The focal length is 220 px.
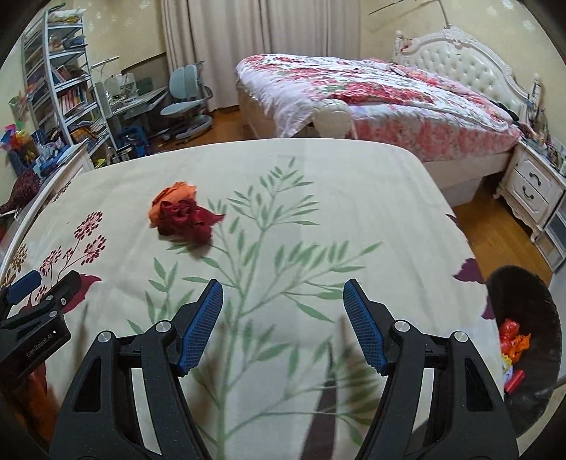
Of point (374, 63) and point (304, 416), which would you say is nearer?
point (304, 416)

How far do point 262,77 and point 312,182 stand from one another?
38.22 inches

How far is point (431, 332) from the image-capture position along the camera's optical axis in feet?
0.367

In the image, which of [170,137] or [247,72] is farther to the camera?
[170,137]

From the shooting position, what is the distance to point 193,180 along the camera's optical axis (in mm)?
245

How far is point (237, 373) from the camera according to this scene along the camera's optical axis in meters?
0.106

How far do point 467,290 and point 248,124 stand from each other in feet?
7.505

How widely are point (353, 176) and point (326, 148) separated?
0.074 meters

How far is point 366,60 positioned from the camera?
1.648 m

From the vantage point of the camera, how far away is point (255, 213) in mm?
197

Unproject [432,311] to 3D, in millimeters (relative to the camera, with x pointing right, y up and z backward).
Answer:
(106, -60, -122)

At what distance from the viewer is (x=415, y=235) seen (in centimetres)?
17.0

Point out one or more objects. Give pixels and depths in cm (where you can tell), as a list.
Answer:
- orange wad [173,196]: 19.9 cm
- white nightstand [531,184]
- black bin [524,283]
- dark red wad [188,221]: 17.0 cm

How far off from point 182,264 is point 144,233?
0.070m

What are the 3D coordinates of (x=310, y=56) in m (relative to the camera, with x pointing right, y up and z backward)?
(0.350, 2.253, -2.184)

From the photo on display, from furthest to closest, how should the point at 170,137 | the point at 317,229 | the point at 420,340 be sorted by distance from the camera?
the point at 170,137
the point at 317,229
the point at 420,340

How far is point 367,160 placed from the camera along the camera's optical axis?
25.6 centimetres

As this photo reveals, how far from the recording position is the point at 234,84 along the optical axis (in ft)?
7.381
